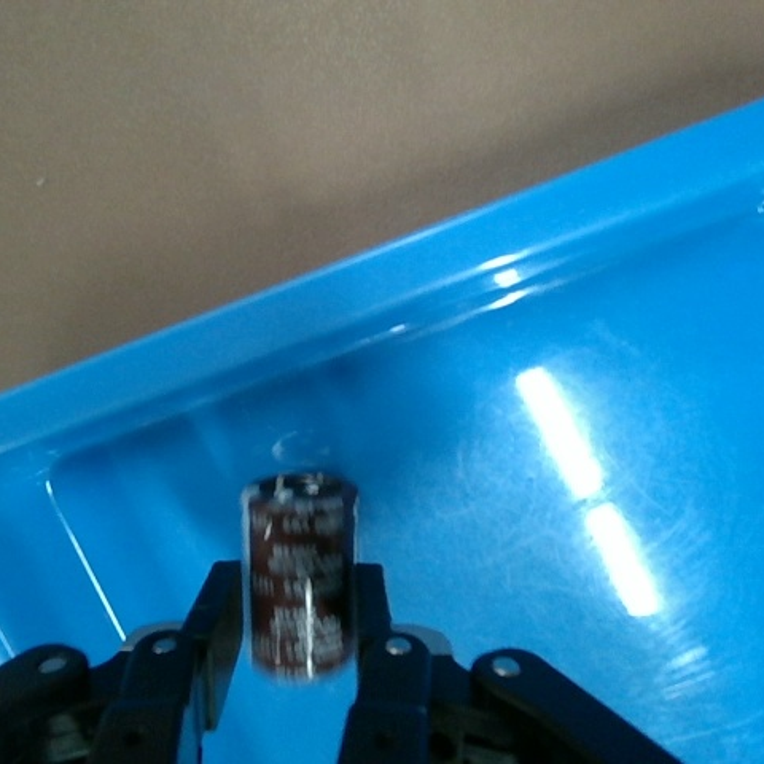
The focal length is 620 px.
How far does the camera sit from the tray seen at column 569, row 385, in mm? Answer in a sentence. The depth of the tray seen at column 569, row 385 is 160 mm.
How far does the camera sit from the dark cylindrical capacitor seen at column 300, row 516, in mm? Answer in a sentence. The depth of the dark cylindrical capacitor seen at column 300, row 516 is 134 mm.
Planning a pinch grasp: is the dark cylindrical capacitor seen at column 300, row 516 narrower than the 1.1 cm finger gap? Nope
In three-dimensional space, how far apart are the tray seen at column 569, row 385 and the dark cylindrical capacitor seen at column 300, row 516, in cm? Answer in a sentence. From the tray seen at column 569, row 385 to the dark cylindrical capacitor seen at column 300, row 516 it is 8 cm.
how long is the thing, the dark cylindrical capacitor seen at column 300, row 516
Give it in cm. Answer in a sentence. End to end, the dark cylindrical capacitor seen at column 300, row 516 spans about 5 cm.
